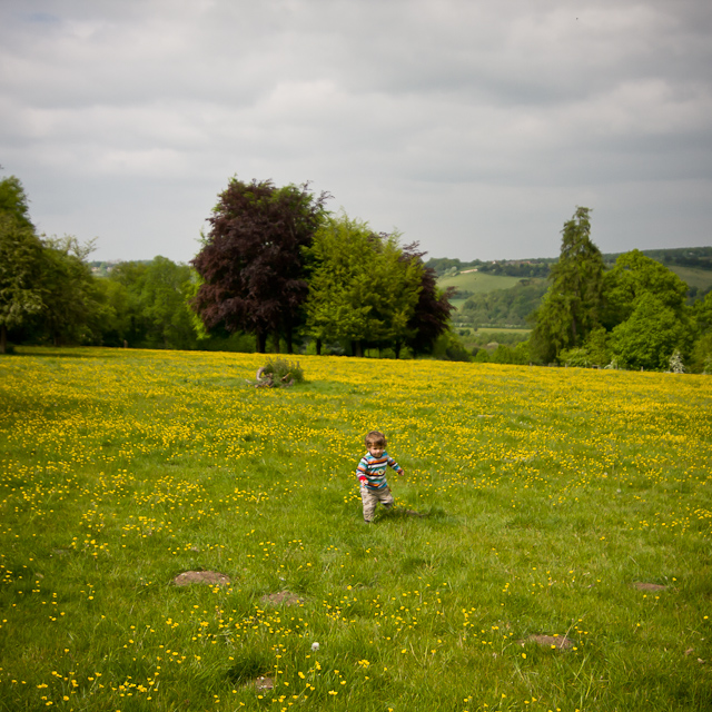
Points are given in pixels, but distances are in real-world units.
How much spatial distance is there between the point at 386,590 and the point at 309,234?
172 ft

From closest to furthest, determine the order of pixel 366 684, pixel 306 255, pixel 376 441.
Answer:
1. pixel 366 684
2. pixel 376 441
3. pixel 306 255

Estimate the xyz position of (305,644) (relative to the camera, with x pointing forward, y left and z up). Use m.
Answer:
(5.04, 0.50, -2.86)

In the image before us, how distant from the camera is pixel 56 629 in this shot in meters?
5.05

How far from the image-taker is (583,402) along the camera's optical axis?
22000 mm

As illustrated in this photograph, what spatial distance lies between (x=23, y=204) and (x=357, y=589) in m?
65.2

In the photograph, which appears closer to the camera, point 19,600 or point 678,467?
point 19,600

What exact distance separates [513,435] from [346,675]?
12.1 m

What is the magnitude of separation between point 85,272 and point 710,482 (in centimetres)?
4797

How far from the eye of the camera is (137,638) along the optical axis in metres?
4.96

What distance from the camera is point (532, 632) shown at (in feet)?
18.4

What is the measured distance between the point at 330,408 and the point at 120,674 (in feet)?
47.8

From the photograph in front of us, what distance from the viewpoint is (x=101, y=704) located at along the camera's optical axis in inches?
156

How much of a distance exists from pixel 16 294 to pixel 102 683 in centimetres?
3713

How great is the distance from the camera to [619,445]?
48.9ft

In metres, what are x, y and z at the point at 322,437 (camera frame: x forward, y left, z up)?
(14.65, 0.98, -2.35)

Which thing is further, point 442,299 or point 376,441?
point 442,299

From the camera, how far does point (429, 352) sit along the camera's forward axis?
6438cm

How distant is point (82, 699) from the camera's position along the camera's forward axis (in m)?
3.98

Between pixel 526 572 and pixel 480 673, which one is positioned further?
pixel 526 572

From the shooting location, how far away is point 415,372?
33000 millimetres

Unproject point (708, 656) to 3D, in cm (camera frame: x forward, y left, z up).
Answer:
(500, -346, -296)

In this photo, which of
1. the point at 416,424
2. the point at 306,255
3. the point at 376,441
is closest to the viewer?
the point at 376,441
